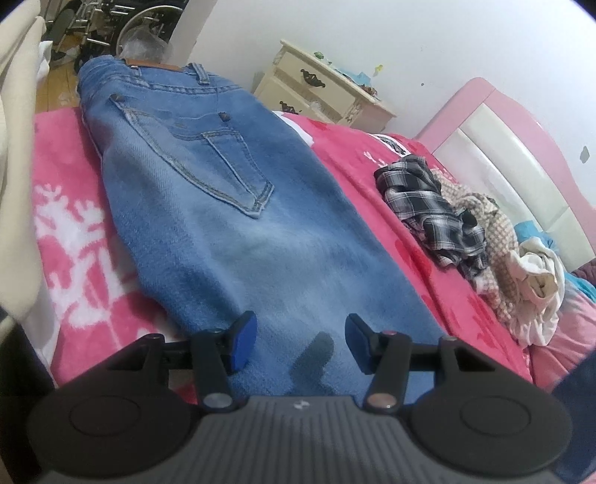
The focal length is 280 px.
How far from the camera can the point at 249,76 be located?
1.307 m

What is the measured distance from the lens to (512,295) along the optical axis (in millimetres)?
457

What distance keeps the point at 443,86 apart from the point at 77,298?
158.2 cm

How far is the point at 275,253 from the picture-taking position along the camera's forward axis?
7.17 inches

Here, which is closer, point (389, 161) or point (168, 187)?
point (168, 187)

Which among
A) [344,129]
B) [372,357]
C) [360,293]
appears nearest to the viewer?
[372,357]

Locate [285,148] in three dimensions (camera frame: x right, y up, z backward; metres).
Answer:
(-0.014, 0.100, -0.251)

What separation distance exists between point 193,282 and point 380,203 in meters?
0.318

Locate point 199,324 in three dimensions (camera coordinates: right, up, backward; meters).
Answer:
(-0.051, -0.036, -0.131)

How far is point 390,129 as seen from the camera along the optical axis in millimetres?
1326

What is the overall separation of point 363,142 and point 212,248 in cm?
55.2

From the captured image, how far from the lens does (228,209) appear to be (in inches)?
7.00

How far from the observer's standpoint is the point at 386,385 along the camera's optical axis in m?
0.066

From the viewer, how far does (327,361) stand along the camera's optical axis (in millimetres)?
159

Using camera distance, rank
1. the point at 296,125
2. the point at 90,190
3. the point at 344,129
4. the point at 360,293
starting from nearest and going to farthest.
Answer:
the point at 90,190 < the point at 360,293 < the point at 296,125 < the point at 344,129

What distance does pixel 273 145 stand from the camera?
0.250 meters

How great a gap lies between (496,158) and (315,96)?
0.891m

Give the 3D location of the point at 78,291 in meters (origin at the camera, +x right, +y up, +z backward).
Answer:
(-0.116, -0.020, -0.110)

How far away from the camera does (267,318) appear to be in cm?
15.6

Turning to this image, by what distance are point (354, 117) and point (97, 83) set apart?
1072 millimetres

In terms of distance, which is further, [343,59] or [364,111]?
[343,59]

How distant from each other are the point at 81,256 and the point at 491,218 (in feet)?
2.182
